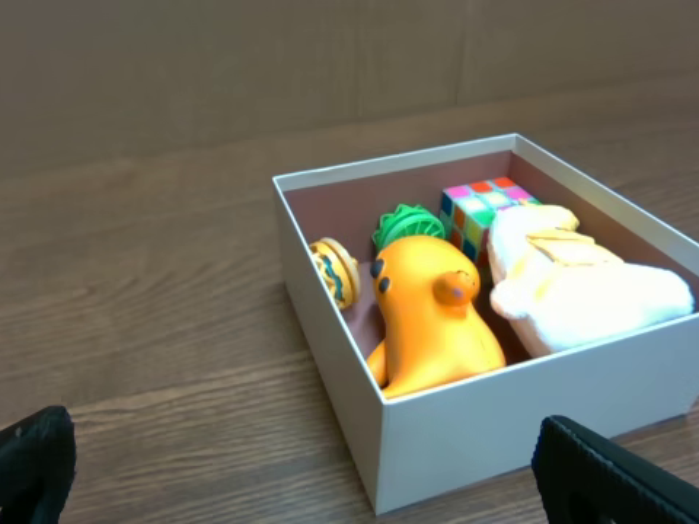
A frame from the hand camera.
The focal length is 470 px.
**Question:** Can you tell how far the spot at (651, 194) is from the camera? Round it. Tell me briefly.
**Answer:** The spot at (651, 194) is at a depth of 19 in.

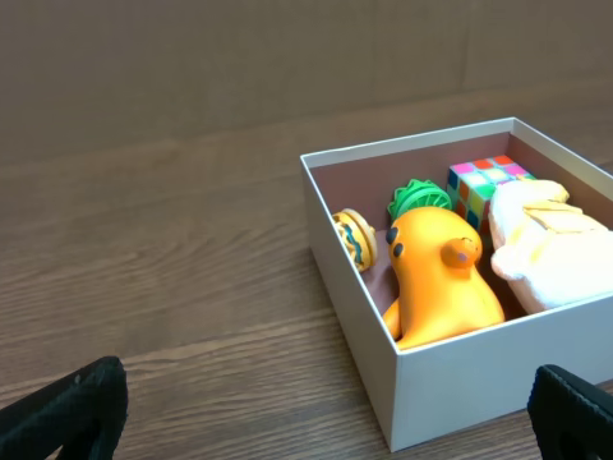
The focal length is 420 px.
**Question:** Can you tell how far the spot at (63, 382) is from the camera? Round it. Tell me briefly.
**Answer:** The spot at (63, 382) is at a depth of 3 in.

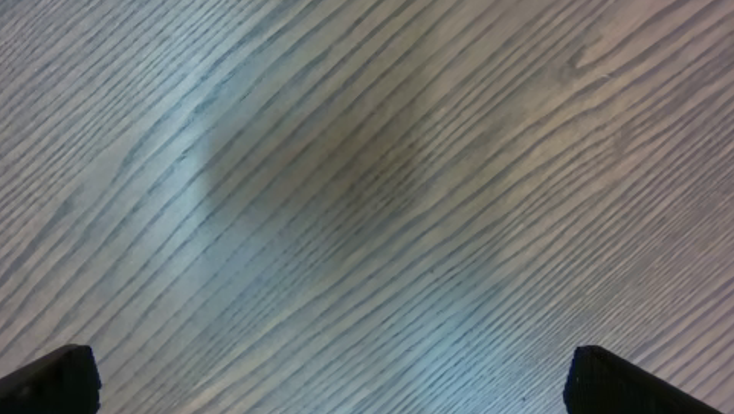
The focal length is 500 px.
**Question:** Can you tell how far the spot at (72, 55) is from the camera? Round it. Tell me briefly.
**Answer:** The spot at (72, 55) is at a depth of 9 in.

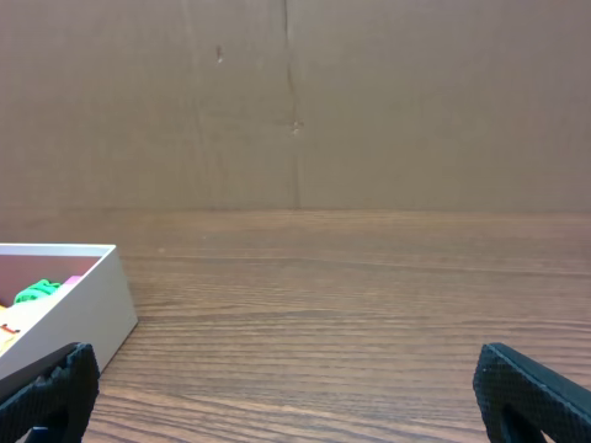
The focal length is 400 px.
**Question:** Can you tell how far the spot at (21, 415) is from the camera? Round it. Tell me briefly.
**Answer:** The spot at (21, 415) is at a depth of 3 in.

